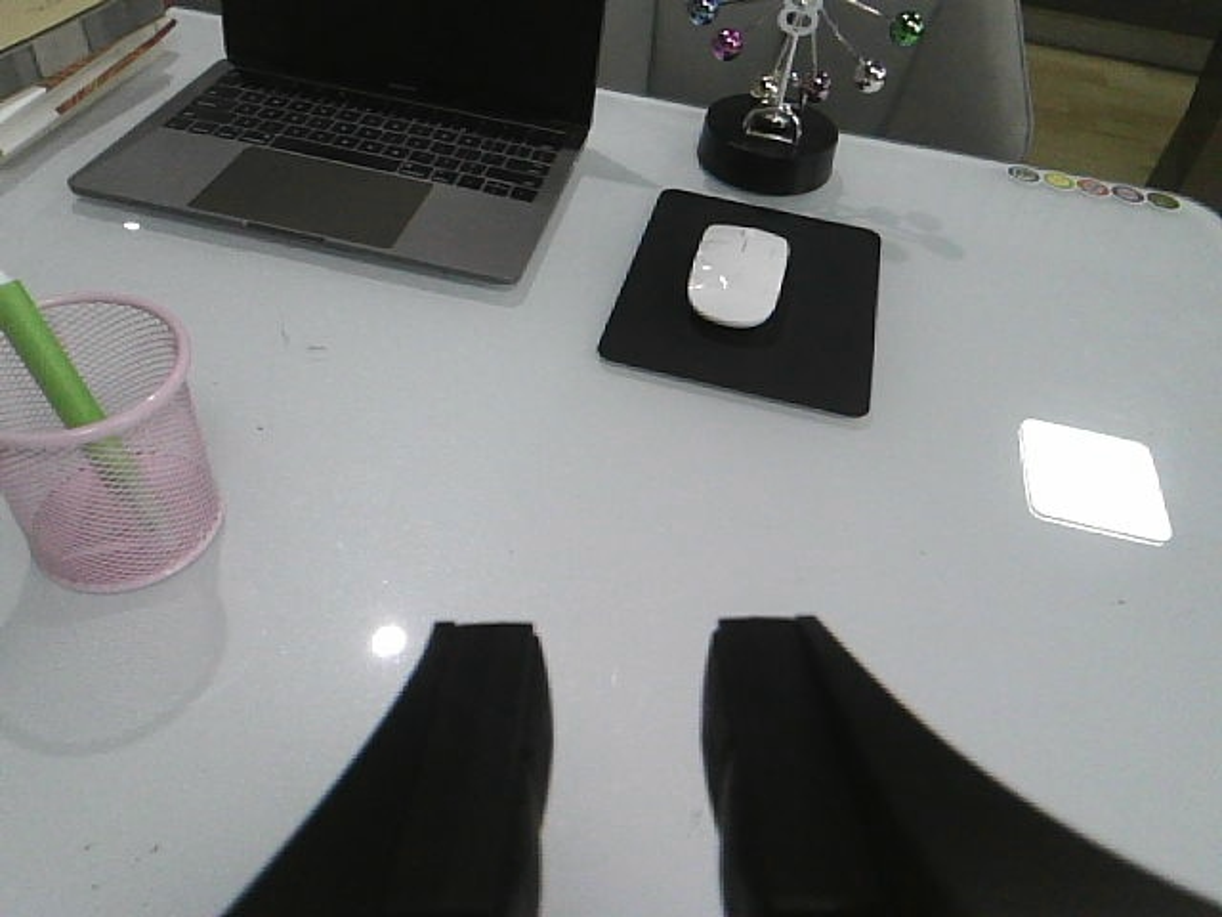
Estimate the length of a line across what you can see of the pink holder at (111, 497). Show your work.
Real size ≈ 12.8 cm
Edges: (70, 297), (129, 589)
Apparent size = √((129 - 70)² + (589 - 297)²) = 298 px
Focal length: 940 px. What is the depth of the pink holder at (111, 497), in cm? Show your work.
Distance from the camera = focal length · real size / apparent size = 940 · 12.8 / 298 = 40.4 cm
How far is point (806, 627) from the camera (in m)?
0.11
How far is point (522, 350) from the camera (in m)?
0.56
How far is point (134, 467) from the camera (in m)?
0.38
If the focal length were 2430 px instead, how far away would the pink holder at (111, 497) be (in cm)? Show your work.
Distance from the camera = focal length · real size / apparent size = 2430 · 12.8 / 298 = 104.4 cm
